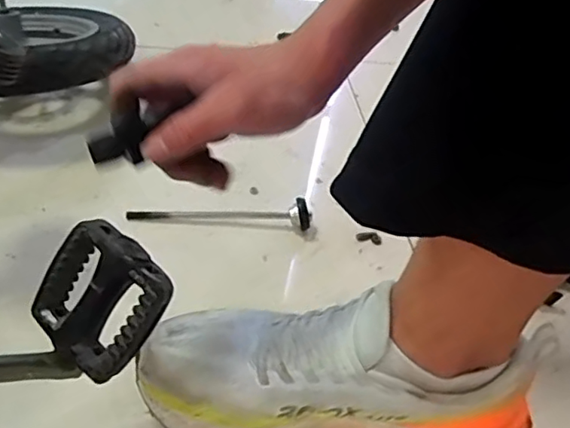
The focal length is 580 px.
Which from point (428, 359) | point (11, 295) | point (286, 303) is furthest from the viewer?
point (286, 303)

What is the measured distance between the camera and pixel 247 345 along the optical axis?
1.308 feet

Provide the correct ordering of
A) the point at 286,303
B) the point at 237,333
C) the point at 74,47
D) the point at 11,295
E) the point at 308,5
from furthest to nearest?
the point at 308,5, the point at 74,47, the point at 286,303, the point at 11,295, the point at 237,333

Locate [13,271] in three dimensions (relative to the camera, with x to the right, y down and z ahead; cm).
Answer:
(-24.0, 5.1, 49.1)

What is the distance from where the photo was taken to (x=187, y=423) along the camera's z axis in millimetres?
393

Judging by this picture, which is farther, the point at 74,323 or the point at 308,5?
the point at 308,5

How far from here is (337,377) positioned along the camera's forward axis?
370mm

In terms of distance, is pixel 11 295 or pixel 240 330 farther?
pixel 11 295

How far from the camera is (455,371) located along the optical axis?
0.362 metres

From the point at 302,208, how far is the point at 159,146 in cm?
28.4

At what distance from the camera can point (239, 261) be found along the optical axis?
1.831 ft

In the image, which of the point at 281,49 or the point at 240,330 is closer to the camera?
the point at 281,49

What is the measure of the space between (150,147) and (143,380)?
0.554 feet

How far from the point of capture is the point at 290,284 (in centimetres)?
53.9

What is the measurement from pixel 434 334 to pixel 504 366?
6.8 centimetres

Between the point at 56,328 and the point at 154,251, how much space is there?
0.747 ft

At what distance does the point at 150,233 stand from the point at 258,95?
29.3 centimetres

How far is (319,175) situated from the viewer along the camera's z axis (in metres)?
0.660

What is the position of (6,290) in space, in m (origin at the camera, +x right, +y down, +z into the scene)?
(-0.237, 0.065, 0.471)

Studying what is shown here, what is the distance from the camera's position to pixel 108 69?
2.089 feet

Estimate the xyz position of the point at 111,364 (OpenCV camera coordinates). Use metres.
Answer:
(-0.095, 0.083, 0.310)

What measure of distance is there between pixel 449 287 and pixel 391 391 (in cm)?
7.7

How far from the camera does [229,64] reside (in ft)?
1.033
